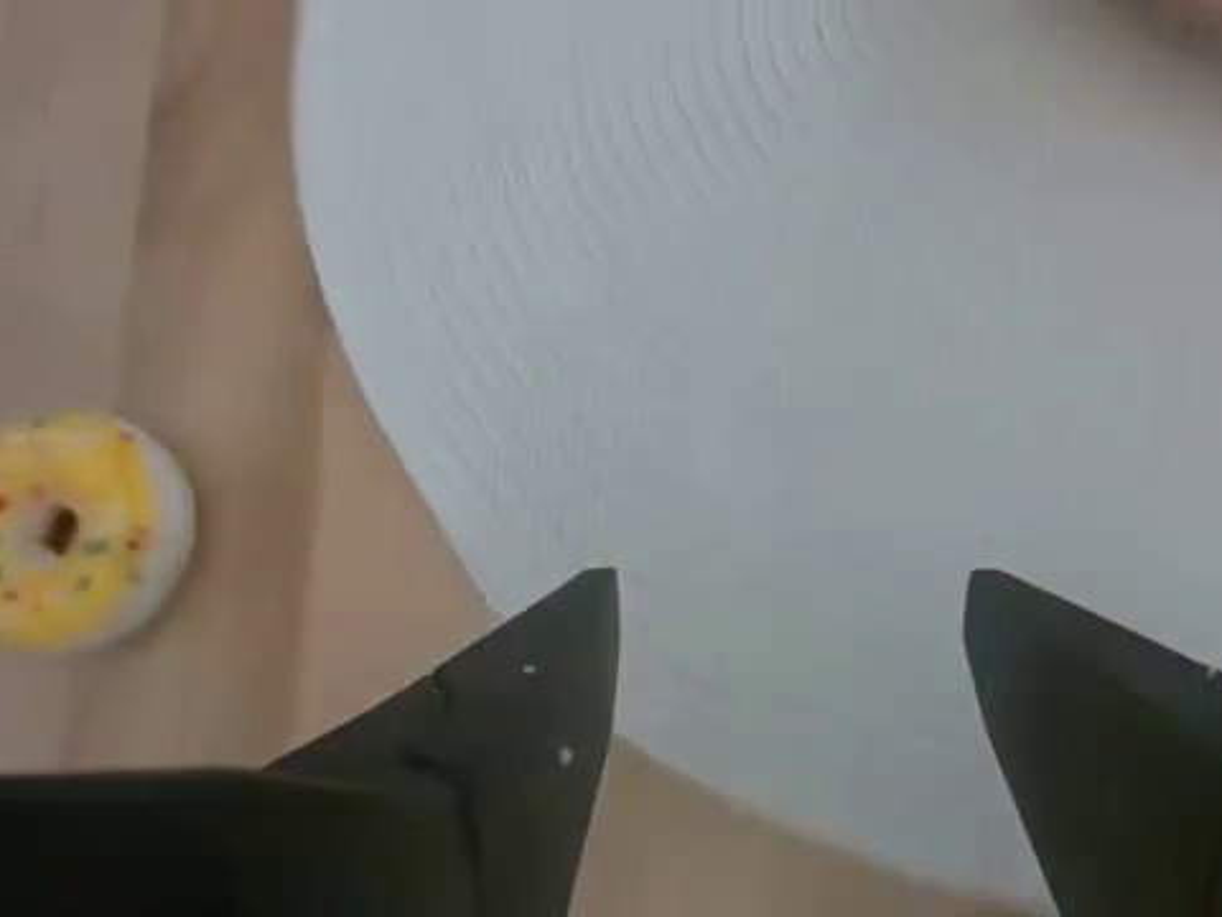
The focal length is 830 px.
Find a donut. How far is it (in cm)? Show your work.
Location: (59, 536)
Opposite edges: (57, 416), (57, 650)
Size in the image = 650 - 416 = 234 px
Real size ≈ 4.5 cm
Distance from the camera = focal length * real size / size in the image = 830 * 4.5 / 234 = 16.0 cm
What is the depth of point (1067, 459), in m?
0.156
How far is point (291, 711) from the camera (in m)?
0.163
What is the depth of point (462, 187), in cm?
18.0
